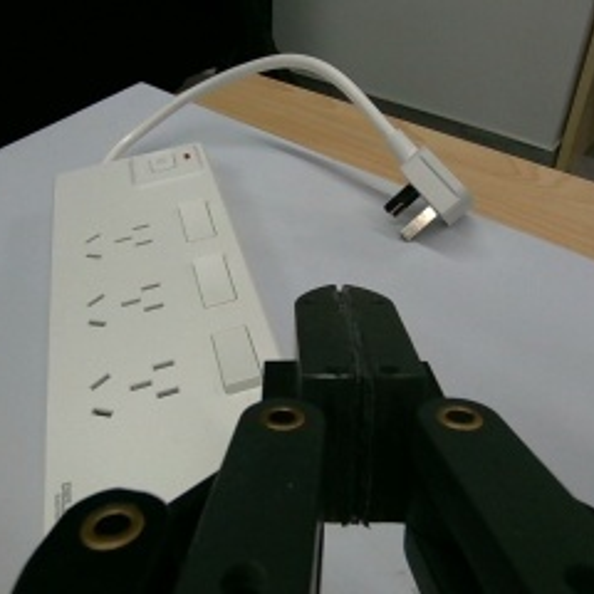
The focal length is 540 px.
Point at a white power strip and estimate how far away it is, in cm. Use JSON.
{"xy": [162, 335], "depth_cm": 20.6}
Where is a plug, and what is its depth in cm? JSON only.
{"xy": [434, 184], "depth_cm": 24.9}
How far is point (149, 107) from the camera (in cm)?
40.3
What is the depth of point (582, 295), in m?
0.24
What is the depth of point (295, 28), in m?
1.50
